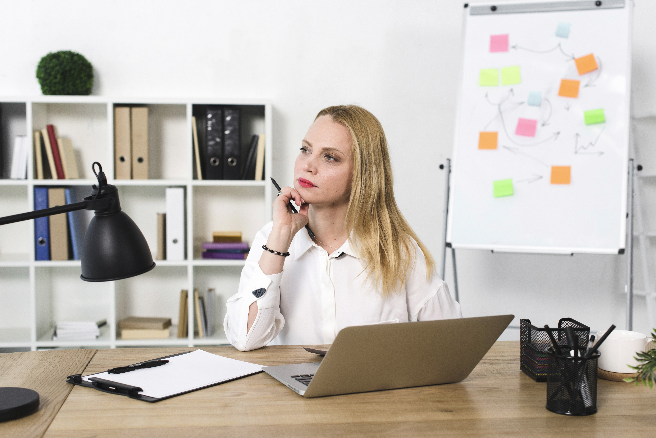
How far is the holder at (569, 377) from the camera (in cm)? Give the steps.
Opposite edges: (572, 356), (572, 415)
Real size ≈ 9.9 cm
Apparent size = 415 - 356 = 59 px
Focal length ≈ 910 px
Distance from the camera = focal length · real size / apparent size = 910 · 9.9 / 59 = 152.7 cm
